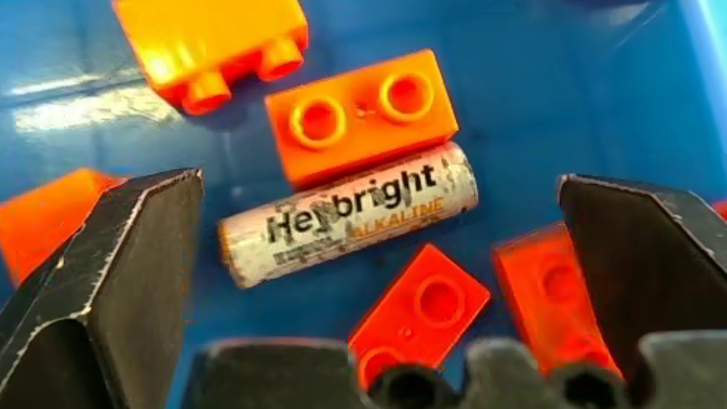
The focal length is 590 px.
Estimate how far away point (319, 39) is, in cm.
12.3
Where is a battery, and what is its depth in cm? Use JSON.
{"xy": [348, 214], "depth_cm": 10.9}
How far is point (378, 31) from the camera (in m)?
0.12
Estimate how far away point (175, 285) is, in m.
0.09
